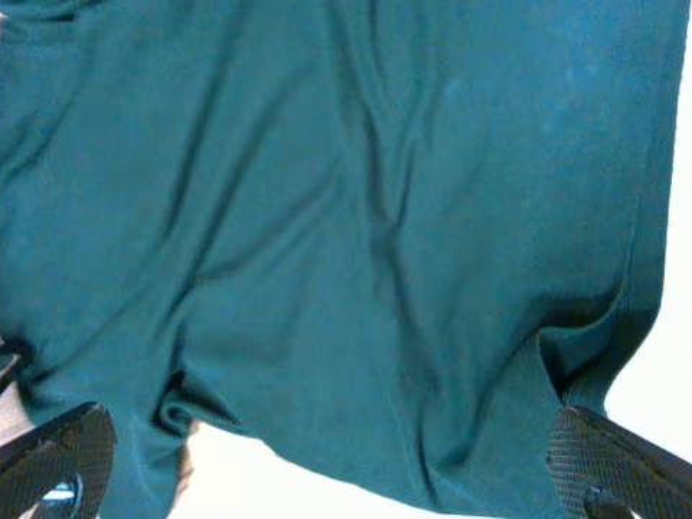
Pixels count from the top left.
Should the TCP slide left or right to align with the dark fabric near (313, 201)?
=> Easy: left.
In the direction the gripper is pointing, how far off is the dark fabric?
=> Approximately 0.223 m.
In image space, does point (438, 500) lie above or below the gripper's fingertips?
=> In the picture, point (438, 500) is below the gripper's fingertips.
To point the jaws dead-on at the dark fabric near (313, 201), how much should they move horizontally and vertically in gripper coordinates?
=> The gripper should go 0.012 m left and 0.023 m down.
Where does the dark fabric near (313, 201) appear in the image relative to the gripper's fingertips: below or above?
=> The dark fabric near (313, 201) appears above the gripper's fingertips in the image.
